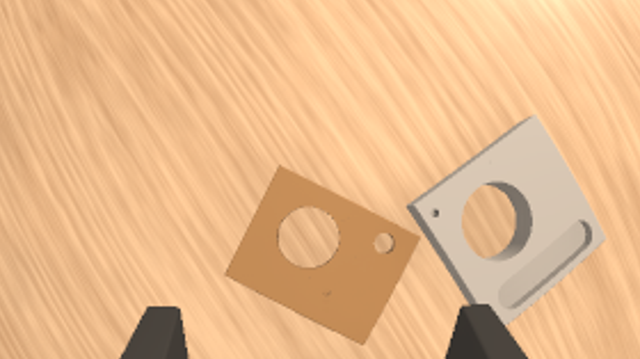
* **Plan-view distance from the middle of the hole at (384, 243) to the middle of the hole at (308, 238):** 5cm
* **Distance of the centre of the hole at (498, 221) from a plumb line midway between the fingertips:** 11cm
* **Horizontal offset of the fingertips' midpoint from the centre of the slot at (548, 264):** 14cm
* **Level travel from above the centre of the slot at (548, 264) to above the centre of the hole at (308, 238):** 15cm
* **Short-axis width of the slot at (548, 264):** 2cm
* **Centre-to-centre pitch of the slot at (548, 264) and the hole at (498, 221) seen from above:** 4cm
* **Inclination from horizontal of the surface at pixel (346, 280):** 0 deg
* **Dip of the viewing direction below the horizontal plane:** 85 deg
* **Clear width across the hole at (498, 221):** 5cm
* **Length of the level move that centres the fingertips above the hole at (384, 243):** 4cm
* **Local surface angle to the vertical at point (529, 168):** 90 deg
